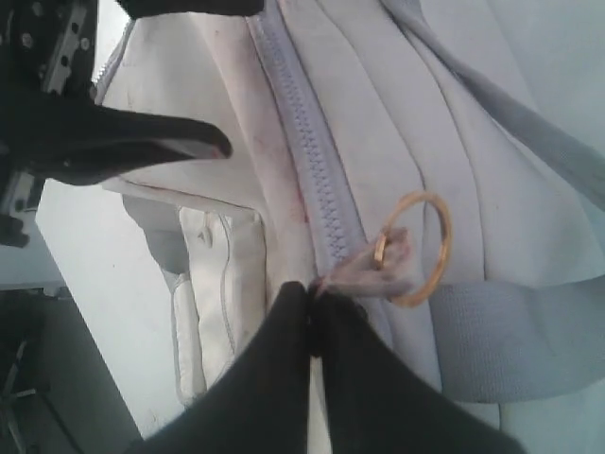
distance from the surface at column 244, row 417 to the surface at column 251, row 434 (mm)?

5 mm or so.

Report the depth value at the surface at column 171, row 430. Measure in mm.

62 mm, roughly.

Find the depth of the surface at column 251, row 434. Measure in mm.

The surface at column 251, row 434 sits about 60 mm away.

